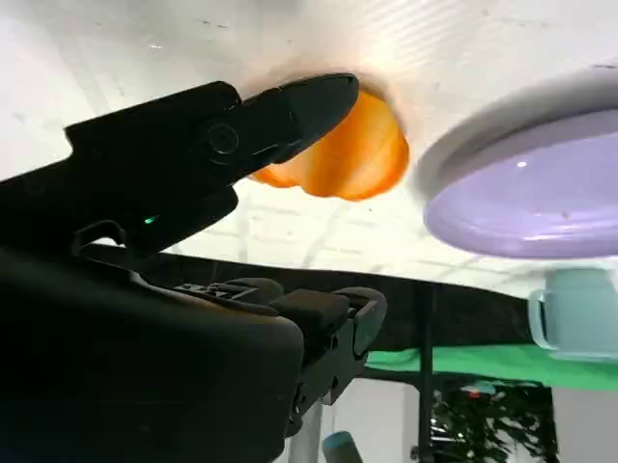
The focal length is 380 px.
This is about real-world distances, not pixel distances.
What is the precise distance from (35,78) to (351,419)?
2.308m

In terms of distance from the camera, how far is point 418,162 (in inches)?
9.97

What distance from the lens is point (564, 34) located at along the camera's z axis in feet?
0.495

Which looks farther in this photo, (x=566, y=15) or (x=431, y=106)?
(x=431, y=106)

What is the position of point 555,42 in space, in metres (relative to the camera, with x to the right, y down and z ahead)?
(0.102, -0.080, 0.155)

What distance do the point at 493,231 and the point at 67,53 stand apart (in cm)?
32.1

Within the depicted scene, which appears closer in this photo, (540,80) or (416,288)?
(540,80)

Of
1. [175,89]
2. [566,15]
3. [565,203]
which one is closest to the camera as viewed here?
[566,15]

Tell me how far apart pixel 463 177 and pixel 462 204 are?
86 mm

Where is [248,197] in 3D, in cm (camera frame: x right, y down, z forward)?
(-5.4, -3.4, 34.1)

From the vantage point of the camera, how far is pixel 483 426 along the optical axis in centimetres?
375.1

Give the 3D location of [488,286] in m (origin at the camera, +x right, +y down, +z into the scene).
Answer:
(0.261, 0.076, 0.548)

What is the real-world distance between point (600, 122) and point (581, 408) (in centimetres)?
268.2

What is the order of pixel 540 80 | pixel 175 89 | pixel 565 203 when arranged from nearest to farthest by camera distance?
1. pixel 540 80
2. pixel 175 89
3. pixel 565 203

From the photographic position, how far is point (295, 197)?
0.330 metres

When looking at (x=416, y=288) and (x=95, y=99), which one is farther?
(x=416, y=288)

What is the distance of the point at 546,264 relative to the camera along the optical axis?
1.399ft

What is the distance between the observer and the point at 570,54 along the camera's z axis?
6.28 inches

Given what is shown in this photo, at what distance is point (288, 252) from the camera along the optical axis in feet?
1.633

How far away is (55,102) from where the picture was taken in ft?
0.748

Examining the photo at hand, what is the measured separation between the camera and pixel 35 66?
199mm

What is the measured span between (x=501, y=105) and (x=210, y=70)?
0.150 m

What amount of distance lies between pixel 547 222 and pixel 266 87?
25.1 centimetres
